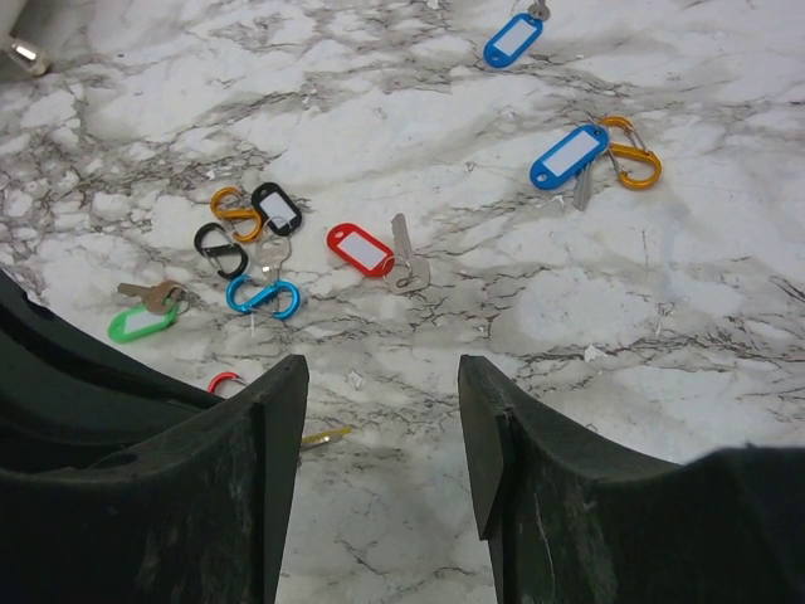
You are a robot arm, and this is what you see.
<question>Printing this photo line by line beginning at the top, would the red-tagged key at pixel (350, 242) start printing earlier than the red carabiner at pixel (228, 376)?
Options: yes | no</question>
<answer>yes</answer>
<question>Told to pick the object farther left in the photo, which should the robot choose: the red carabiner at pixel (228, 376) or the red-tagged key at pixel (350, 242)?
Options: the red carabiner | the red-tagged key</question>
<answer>the red carabiner</answer>
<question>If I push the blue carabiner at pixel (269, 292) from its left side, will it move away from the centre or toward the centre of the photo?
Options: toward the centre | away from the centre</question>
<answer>toward the centre</answer>
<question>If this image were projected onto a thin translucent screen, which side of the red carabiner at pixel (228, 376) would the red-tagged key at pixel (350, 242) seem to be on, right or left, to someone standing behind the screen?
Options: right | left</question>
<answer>left</answer>
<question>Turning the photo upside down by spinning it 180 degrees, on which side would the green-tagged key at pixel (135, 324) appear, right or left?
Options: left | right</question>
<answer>right</answer>
